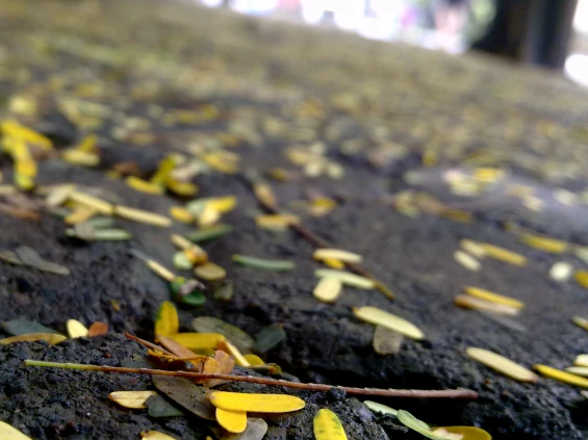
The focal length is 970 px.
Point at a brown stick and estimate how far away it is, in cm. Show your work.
Position in the image: (272, 381)
Edges: (25, 362), (475, 396)
Apparent size = sqrt((475 - 25)^2 + (396 - 362)^2) = 451 px
Physical size: about 8.4 cm
Distance from the camera = focal length * physical size / apparent size = 970 * 8.4 / 451 = 18.1 cm
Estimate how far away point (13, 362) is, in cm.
16.5
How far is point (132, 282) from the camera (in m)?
0.205
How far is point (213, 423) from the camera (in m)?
0.158
